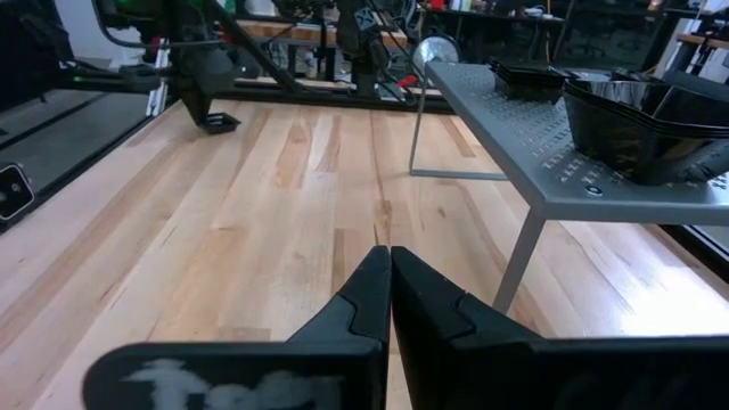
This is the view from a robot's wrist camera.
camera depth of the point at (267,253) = 36 cm
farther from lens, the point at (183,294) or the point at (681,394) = the point at (183,294)
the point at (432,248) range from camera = 39 cm
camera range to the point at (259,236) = 38 cm
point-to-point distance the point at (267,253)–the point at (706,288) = 44 cm
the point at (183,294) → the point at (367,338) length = 30 cm
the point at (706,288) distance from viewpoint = 37 cm
